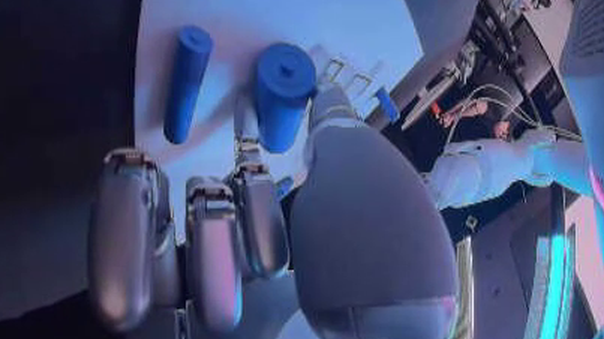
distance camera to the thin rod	77 mm
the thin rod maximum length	49 mm
